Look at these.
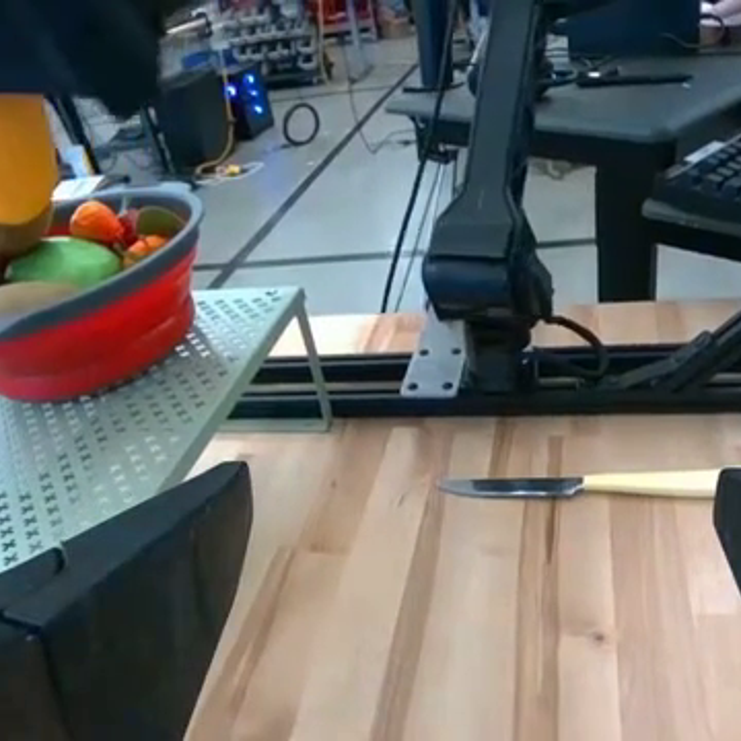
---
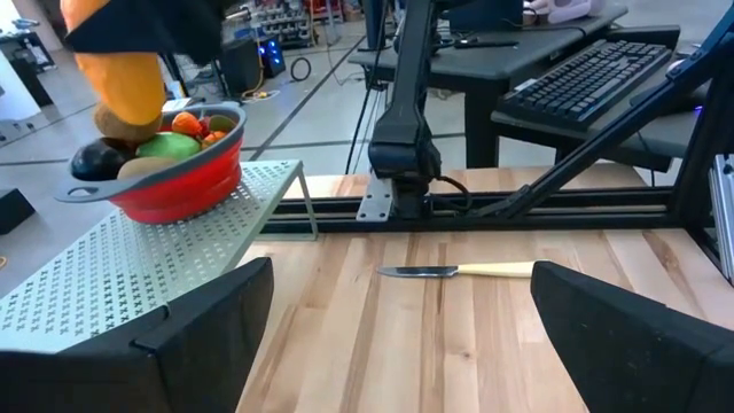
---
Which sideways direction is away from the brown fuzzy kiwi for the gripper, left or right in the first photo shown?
right
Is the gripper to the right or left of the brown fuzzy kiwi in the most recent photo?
right
